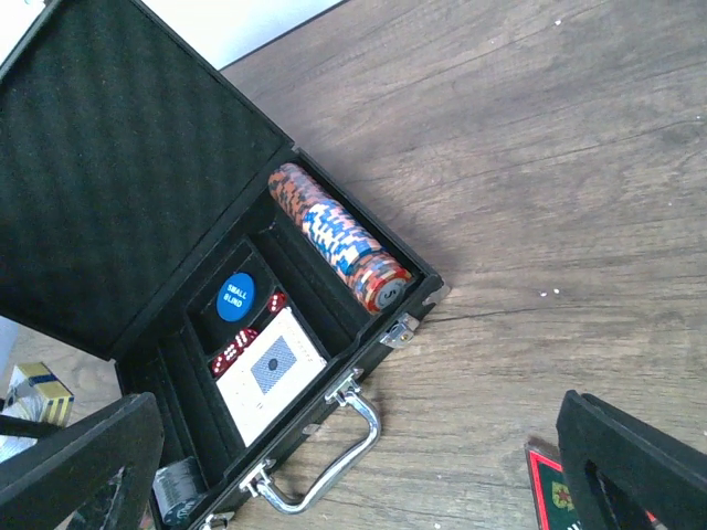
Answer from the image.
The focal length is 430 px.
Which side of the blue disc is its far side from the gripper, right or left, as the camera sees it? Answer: left
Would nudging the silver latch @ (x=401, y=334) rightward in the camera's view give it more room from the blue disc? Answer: yes
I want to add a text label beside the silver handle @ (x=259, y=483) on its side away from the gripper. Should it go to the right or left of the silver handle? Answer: left
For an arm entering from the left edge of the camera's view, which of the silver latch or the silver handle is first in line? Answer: the silver handle
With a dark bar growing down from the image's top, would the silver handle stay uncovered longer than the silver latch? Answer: yes
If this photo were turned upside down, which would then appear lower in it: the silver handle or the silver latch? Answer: the silver latch
